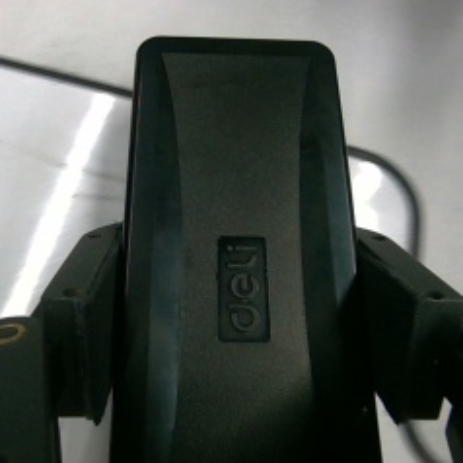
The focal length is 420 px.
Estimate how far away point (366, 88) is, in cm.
14.0
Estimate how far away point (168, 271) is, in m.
0.078
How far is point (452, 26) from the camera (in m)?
0.150
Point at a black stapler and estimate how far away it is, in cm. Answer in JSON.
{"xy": [234, 259], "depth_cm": 7.9}
